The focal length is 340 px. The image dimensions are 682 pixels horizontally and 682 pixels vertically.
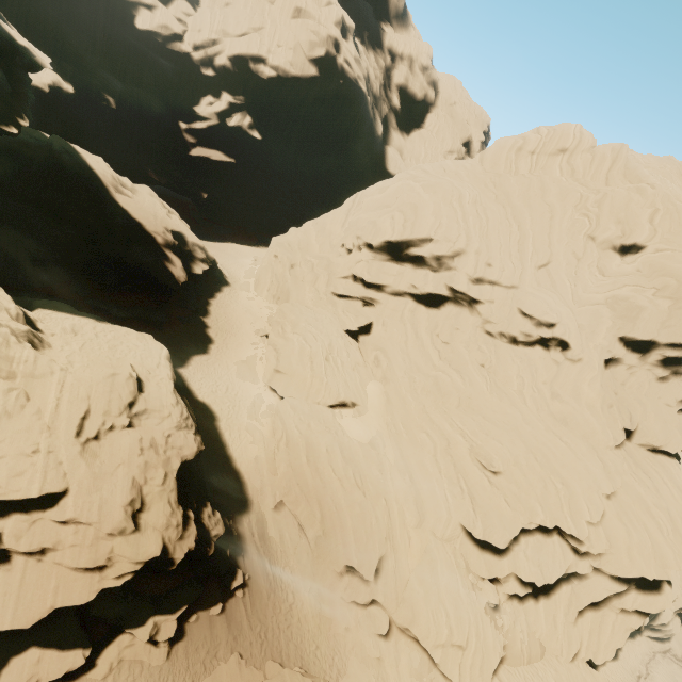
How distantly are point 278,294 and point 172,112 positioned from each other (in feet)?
123

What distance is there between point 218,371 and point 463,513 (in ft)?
76.8

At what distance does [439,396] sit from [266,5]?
65574 mm

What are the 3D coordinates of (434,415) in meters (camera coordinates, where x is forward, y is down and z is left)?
(30.50, 6.62, -8.34)

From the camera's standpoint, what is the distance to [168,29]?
49.7 metres

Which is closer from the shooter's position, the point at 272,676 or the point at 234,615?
the point at 272,676

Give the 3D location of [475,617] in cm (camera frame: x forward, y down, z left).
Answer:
(2391, 1939, -945)

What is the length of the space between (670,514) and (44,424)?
137ft

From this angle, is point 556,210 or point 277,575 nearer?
point 277,575

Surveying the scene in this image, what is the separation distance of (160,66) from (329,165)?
3246cm

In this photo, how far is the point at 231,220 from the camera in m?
66.5

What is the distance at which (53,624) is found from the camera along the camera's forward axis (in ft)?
45.2

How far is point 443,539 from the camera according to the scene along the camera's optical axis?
84.9 feet

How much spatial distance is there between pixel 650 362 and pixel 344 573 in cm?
3124

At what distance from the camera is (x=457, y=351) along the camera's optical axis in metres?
34.3

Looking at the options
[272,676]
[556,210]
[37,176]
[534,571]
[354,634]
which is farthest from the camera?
[556,210]

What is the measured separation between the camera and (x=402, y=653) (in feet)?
75.3

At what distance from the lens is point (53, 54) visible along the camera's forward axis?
43.0m

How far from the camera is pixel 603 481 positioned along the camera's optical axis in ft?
87.8

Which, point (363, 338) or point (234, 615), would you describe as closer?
point (234, 615)

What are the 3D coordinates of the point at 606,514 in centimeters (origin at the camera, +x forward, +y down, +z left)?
(2620, 1331, -2043)

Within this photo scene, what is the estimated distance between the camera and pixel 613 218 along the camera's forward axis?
110 feet

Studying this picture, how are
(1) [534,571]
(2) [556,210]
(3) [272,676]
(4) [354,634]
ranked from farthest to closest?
(2) [556,210], (1) [534,571], (4) [354,634], (3) [272,676]
